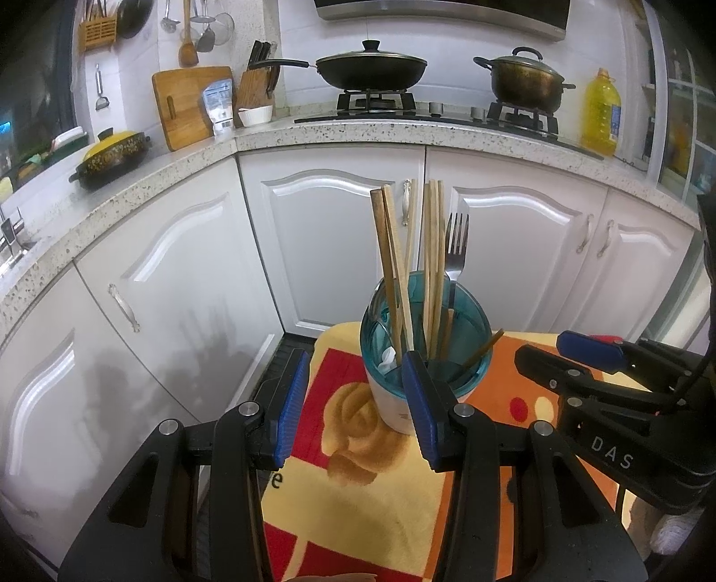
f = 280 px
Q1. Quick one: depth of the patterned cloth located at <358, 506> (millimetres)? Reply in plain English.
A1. The patterned cloth located at <358, 506> is at a depth of 218 mm.

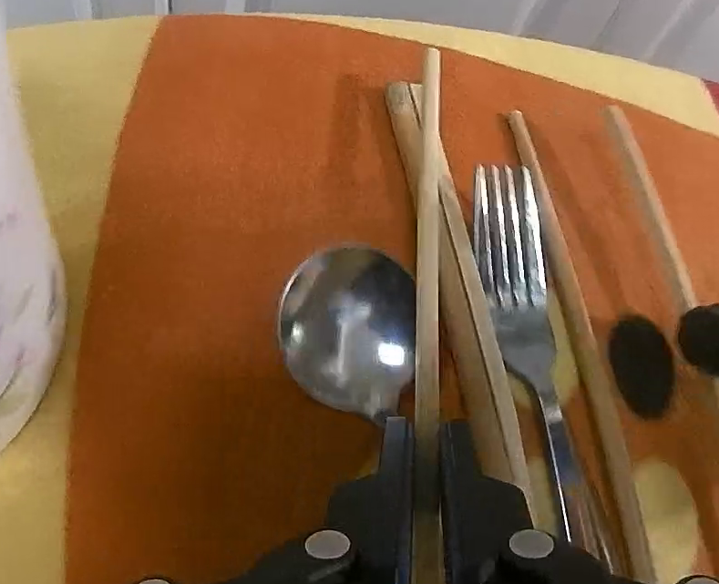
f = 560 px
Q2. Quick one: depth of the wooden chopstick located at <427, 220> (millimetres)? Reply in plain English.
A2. The wooden chopstick located at <427, 220> is at a depth of 160 mm.

